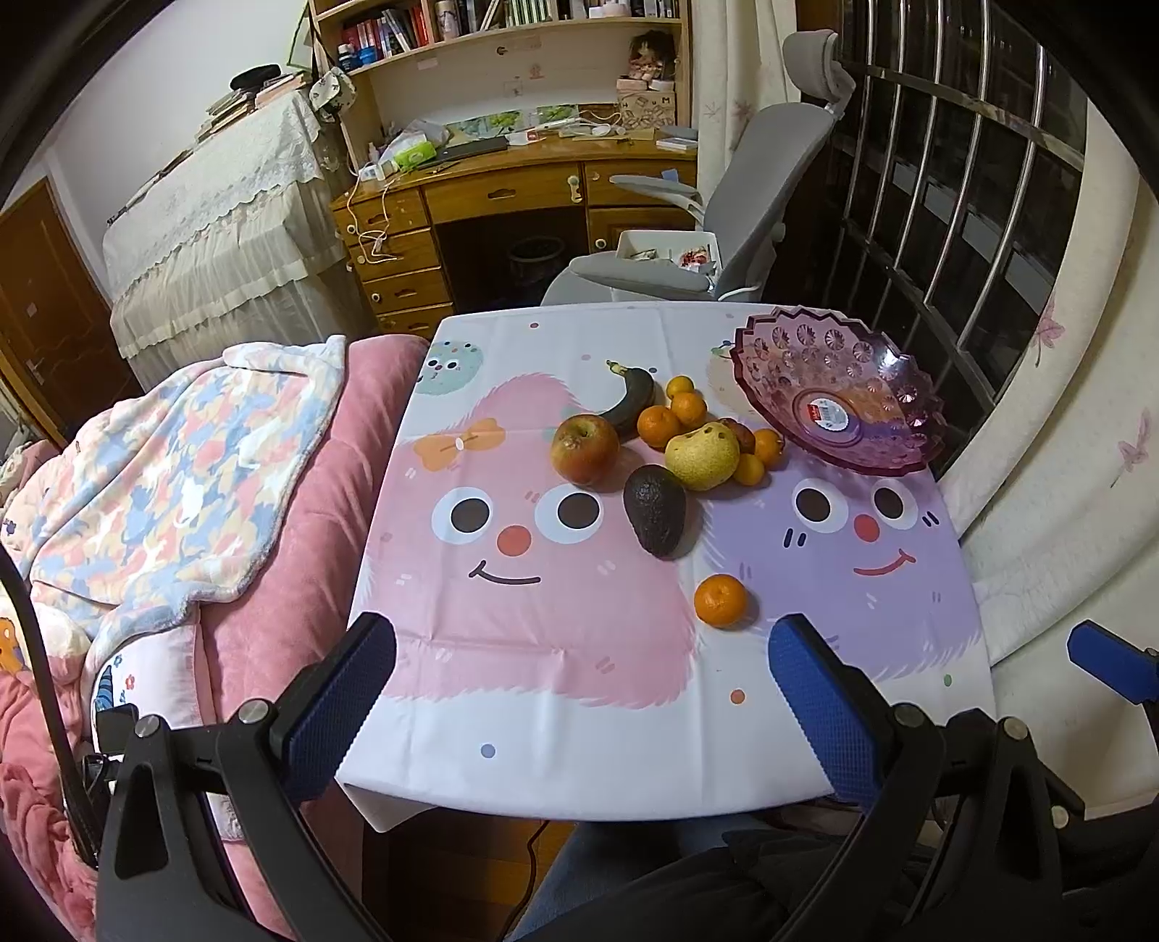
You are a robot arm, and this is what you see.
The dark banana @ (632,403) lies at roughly 48.2 centimeters from the camera.
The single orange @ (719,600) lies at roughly 34.7 centimeters from the camera.
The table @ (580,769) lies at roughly 31.0 centimeters from the camera.
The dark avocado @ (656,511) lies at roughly 38.4 centimeters from the camera.
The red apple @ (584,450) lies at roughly 41.5 centimeters from the camera.
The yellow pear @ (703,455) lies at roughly 39.5 centimeters from the camera.
